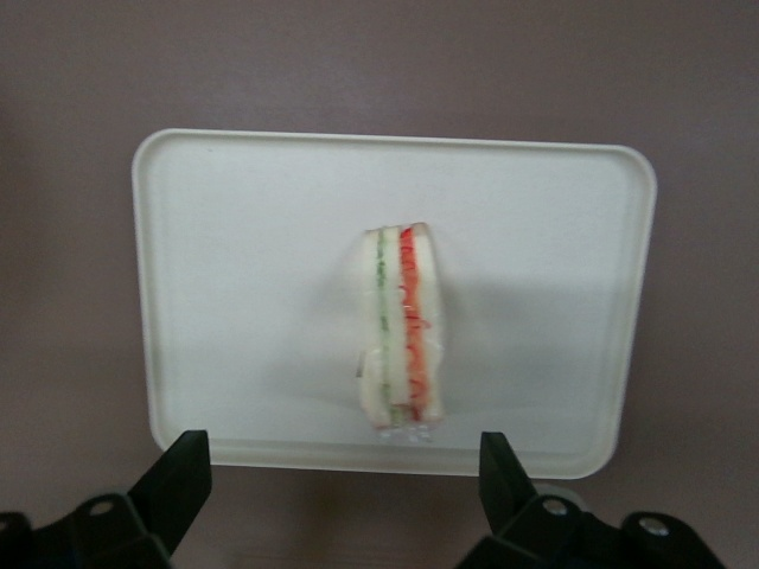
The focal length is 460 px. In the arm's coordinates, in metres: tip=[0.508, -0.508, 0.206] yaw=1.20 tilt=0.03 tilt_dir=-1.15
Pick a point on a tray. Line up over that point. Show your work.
Tray: pixel (252, 219)
Where the gripper would land: (365, 336)
Gap right in the picture ≈ -0.088 m
Gap up in the picture ≈ 0.072 m
Picture right, in the arm's axes = (cos(yaw), sin(yaw)) = (cos(1.20), sin(1.20)) = (0.362, 0.932)
Picture up, in the arm's axes = (-sin(yaw), cos(yaw)) = (-0.932, 0.362)
Move = gap right × picture right + gap up × picture up = -0.088 × (0.362, 0.932) + 0.072 × (-0.932, 0.362) = (-0.099, -0.056) m
New position = tip + move = (0.508, -0.508) + (-0.099, -0.056) = (0.409, -0.564) m
Length of the move = √((-0.099)² + (-0.056)²) = 0.114 m
Lined up before moving (within 0.02 m)? 0.114 ≥ 0.02, so no
